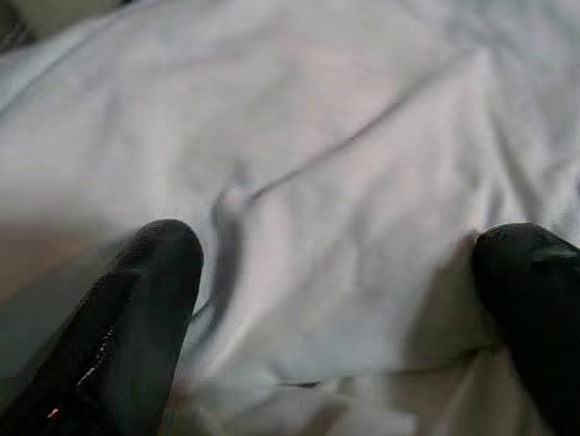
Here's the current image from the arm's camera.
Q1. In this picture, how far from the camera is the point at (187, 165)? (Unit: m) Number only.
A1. 0.116

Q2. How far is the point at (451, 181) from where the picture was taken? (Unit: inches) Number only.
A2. 4.3

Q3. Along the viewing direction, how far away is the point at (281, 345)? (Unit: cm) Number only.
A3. 9.6

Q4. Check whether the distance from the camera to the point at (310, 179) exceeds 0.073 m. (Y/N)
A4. Y

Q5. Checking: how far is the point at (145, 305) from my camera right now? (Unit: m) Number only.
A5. 0.073

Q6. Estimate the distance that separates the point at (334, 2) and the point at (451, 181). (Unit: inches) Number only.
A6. 2.7

